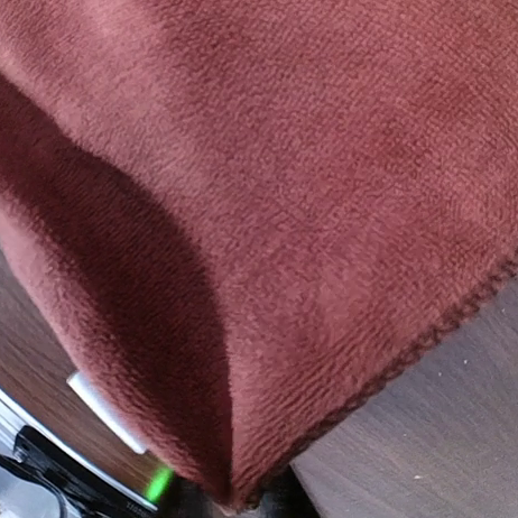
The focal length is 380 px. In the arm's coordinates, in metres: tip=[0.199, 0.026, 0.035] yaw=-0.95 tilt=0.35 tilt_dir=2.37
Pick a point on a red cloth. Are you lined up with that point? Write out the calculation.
Red cloth: at (249, 197)
Going straight down, the gripper lands at: (264, 391)
Error right in the image: about -0.002 m
Error up in the image: about 0.066 m
Image right, in the arm's axes = (cos(yaw), sin(yaw)) = (cos(-0.95), sin(-0.95)) = (0.582, -0.813)
Image up, in the arm's axes = (-sin(yaw), cos(yaw)) = (0.813, 0.582)
Move = error right * image right + error up * image up = -0.002 * (0.582, -0.813) + 0.066 * (0.813, 0.582) = (0.052, 0.040) m
New position = tip + move = (0.199, 0.026) + (0.052, 0.040) = (0.251, 0.066) m
Distance to move = sqrt(0.052^2 + 0.040^2) = 0.066 m
Lined up (within 0.02 m)? 0.066 >= 0.02, so no
